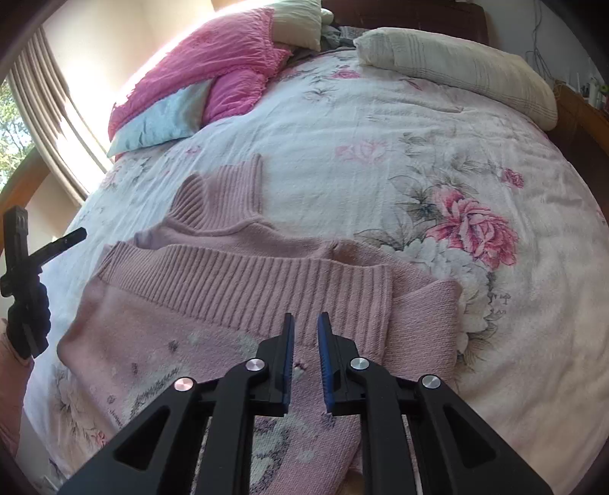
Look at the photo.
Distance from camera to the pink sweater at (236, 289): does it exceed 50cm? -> no
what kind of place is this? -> it's a bedroom, with the camera looking over a bed.
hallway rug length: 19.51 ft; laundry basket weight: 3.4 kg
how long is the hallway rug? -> 19.51 ft
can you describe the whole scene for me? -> a folded pink knit garment lies on a bed with a white floral cover, and pillows and a bright pink bundle of bedding are piled toward the far end. two dark gripper jaws reach in from the bottom, and another dark gripper shows at the left edge. there's a curtain by a window on the left.
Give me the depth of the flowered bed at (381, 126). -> 33.7cm
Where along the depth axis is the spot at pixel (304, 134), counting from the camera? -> 34.0cm
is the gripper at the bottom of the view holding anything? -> no, its jaws look open and empty
